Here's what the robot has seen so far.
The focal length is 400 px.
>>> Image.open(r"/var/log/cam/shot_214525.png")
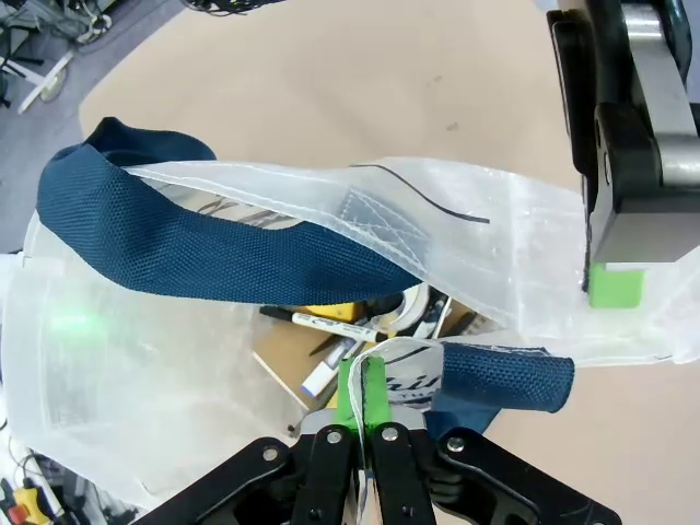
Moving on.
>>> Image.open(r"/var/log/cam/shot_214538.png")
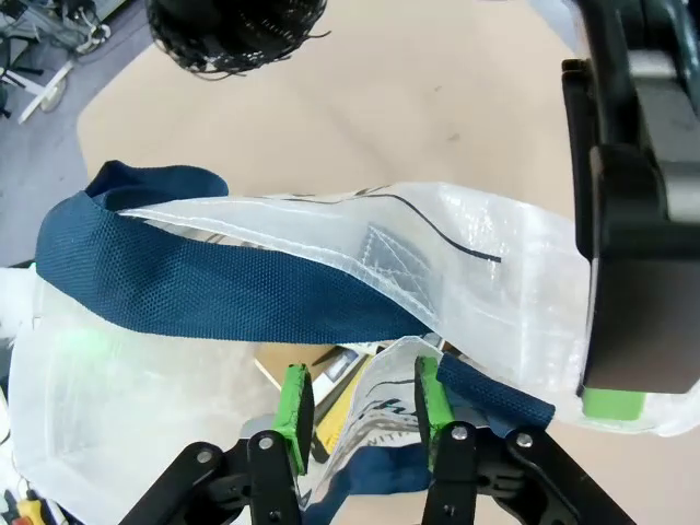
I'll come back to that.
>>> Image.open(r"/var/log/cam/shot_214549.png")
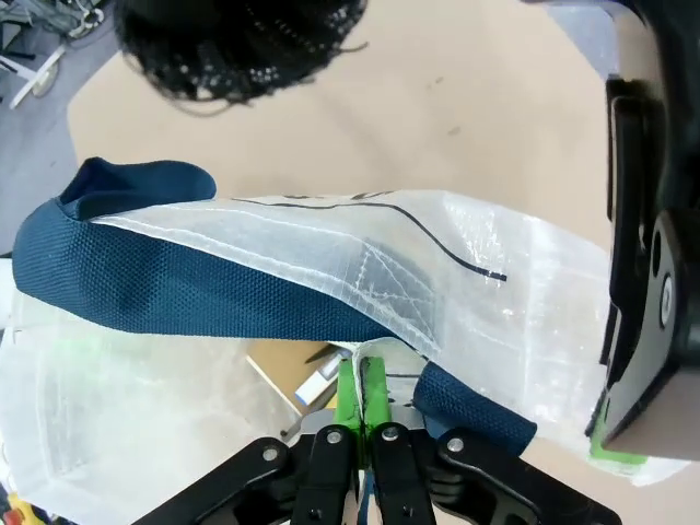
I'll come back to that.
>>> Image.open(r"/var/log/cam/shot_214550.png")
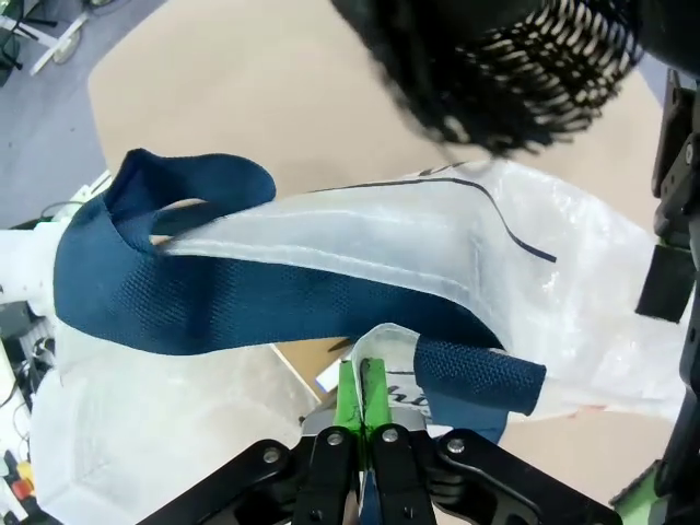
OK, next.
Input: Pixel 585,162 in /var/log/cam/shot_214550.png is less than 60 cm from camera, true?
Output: Yes.
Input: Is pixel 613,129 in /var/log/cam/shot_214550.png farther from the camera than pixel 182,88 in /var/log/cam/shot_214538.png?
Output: No.
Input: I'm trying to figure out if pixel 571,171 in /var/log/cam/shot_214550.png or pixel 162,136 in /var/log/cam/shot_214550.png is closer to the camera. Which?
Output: pixel 571,171 in /var/log/cam/shot_214550.png
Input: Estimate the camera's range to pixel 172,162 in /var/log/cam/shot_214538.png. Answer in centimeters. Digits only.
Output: 45.9
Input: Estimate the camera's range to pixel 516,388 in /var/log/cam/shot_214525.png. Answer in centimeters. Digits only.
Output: 13.1
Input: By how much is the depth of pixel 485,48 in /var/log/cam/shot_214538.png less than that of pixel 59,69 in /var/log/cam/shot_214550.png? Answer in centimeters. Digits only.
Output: 113.6
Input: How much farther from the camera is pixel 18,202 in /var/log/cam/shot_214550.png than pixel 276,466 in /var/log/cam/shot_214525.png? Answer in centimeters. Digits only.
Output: 151.0
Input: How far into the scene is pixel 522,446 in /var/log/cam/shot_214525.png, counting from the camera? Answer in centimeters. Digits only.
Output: 34.1
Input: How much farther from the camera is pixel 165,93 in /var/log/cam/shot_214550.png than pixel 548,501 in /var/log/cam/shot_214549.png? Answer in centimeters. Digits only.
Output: 36.6
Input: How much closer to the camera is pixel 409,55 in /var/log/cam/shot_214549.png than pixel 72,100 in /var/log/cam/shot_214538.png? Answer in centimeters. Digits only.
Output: 118.1
